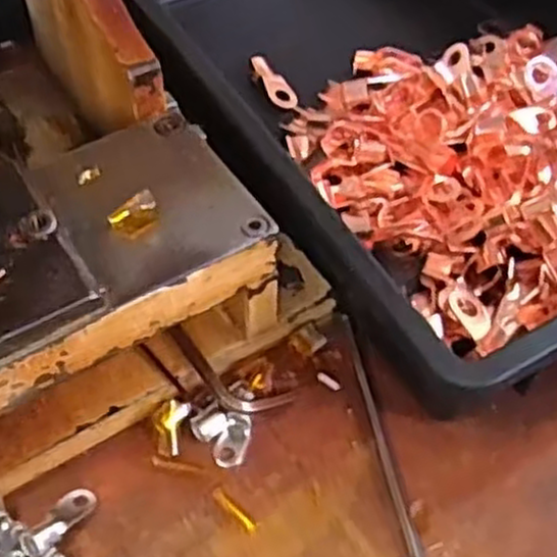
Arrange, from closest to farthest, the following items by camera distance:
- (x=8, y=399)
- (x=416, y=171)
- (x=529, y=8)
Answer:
1. (x=8, y=399)
2. (x=416, y=171)
3. (x=529, y=8)

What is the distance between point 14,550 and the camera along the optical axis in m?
0.305

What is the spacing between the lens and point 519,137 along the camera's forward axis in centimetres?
41.5

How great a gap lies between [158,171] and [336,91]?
17.3cm

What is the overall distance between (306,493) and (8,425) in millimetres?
126

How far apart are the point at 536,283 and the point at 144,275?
0.185 metres

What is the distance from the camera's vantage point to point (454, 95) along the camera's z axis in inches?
17.56

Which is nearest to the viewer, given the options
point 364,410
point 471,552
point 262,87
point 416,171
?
point 471,552

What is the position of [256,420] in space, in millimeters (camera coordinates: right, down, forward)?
(-10, 61, 347)

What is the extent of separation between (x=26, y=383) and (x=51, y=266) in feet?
0.140

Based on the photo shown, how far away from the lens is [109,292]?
284 millimetres

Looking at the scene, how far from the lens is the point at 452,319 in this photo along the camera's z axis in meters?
0.355

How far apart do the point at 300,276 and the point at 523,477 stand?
0.418ft

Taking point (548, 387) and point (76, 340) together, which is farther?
point (548, 387)

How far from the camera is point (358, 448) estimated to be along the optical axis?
0.341 metres

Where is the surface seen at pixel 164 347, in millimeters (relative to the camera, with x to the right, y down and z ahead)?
(-51, 30, 349)

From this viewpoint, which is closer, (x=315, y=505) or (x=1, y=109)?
(x=315, y=505)

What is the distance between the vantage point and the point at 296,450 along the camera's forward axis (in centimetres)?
34.2

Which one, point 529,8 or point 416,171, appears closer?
point 416,171

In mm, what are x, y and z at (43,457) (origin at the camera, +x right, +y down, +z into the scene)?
(-96, 73, 322)

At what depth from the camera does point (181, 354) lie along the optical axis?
13.65 inches

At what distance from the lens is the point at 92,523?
31.9 cm

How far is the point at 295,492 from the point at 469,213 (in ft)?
0.520
